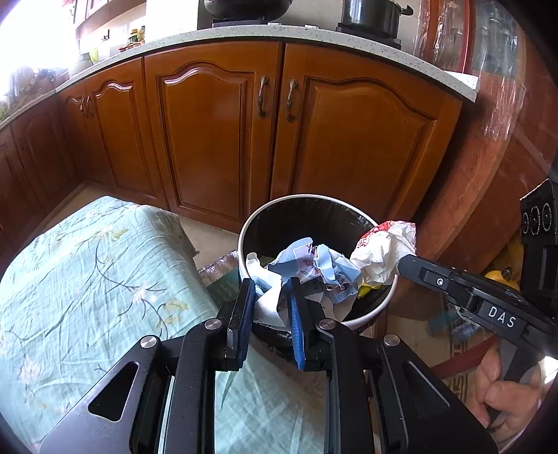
Please tell me the depth of the point at x=335, y=79 as seen from the camera.
Options: 22.0 centimetres | 38.5 centimetres
Answer:
38.5 centimetres
Would you say the point at x=429, y=317 or the point at x=151, y=242 is farther from the camera?
Options: the point at x=151, y=242 | the point at x=429, y=317
Answer:
the point at x=429, y=317
How far is the point at x=221, y=223 from me, looking through this camera?
Options: 85.4 centimetres | 312.6 centimetres | 163.4 centimetres
Answer:
85.4 centimetres
Give the depth of the point at x=239, y=59 relative to the camera.
Options: 27.8 centimetres | 84.7 centimetres | 58.4 centimetres | 40.3 centimetres
Answer:
40.3 centimetres
Going by depth from the camera, is the point at x=257, y=203 the nearer one relative to the point at x=259, y=127?
Options: Yes | No
Answer:
No
